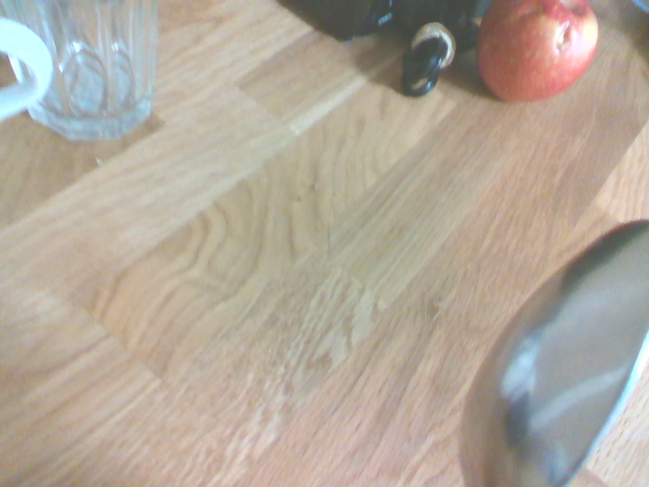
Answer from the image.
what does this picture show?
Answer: it shows a wooden surface, mostly empty in the middle, with a few household items around its edges.
Range to pixel (7, 203) in m?
Answer: 0.276
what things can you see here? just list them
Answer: an apple, a clear glass, a shiny metal object, some dark items, something white and curved, a wooden surface
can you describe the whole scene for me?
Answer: a slightly blurry view looks down on a light brown wooden surface with visible grain. a clear glass and a curved white thing are at the top left, and a red apple sits near some dark objects at the top right. a shiny, rounded metal object pokes in at the lower right.
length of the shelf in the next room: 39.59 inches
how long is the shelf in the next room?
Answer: 39.59 inches
How distant is the red apple at (537, 47) from the wooden counter at (254, 253) in m?
Answer: 0.202
How far away does the red apple at (537, 47) sit from the point where this was shot in m?
Answer: 0.352
